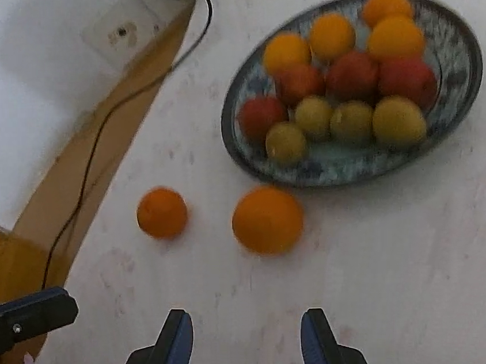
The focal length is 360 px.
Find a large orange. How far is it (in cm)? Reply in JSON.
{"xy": [268, 219], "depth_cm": 17.5}
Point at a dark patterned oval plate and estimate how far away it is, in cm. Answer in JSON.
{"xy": [454, 53], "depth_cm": 16.5}
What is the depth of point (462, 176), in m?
0.150
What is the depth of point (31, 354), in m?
0.317
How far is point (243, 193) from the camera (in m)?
0.228
